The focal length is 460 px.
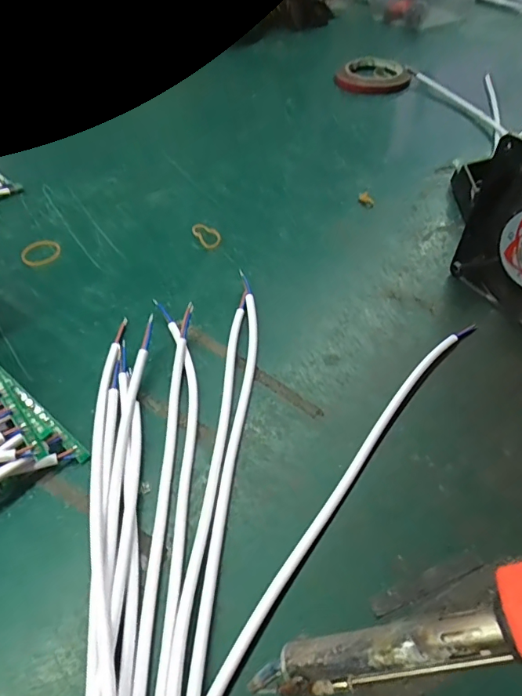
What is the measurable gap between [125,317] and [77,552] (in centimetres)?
17.6

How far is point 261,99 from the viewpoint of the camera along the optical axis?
649mm

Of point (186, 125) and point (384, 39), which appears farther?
point (384, 39)

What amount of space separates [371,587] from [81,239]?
14.71 inches

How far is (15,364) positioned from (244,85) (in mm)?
558

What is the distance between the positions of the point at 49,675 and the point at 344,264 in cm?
34.6

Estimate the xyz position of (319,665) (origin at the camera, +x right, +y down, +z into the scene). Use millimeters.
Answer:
(21, 112, 162)

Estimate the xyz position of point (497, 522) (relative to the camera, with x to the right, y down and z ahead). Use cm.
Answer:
(13.4, 9.9, 25.9)

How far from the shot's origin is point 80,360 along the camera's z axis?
0.33 meters

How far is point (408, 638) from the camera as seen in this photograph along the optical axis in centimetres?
15.1

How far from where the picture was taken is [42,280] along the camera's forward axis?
1.293 feet

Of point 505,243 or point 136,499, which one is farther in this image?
point 505,243

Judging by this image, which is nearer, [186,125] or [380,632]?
[380,632]

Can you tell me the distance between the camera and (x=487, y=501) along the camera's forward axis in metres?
0.27

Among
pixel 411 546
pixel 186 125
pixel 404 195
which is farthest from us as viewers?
pixel 186 125

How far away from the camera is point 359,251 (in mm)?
421

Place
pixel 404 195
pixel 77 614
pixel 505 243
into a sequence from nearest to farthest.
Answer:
1. pixel 77 614
2. pixel 505 243
3. pixel 404 195

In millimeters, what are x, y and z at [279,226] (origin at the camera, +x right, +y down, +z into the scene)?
(18, -118, 442)

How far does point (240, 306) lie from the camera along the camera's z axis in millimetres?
362

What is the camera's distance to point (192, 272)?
0.40 meters

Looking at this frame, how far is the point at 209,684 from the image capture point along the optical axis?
0.20 metres

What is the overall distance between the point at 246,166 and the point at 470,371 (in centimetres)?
33.9
